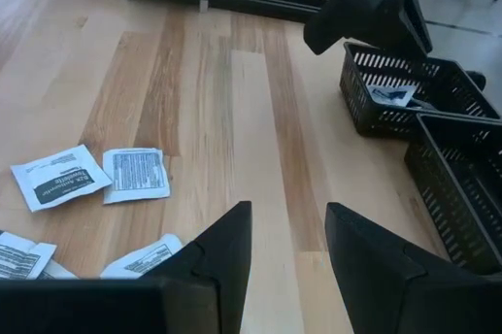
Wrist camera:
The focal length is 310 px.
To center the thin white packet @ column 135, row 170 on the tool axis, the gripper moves 4.4 in to the left and 1.6 in down.
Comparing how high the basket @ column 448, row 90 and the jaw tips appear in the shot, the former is higher.
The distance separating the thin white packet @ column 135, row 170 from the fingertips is 7.1 in.
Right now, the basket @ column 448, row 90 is 15.0 in from the gripper tips.
